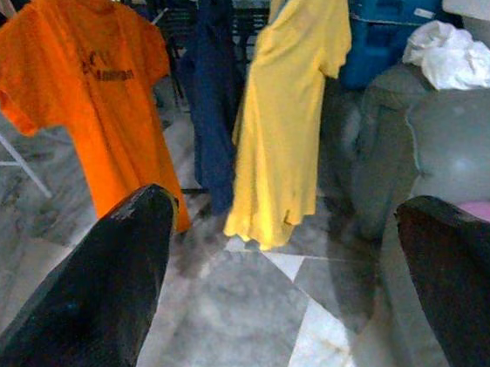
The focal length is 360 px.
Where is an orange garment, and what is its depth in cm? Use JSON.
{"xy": [76, 63], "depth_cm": 61.5}
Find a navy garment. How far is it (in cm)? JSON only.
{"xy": [209, 113], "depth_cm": 60.0}
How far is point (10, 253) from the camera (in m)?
1.117
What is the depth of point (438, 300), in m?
0.084
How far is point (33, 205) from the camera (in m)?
1.291
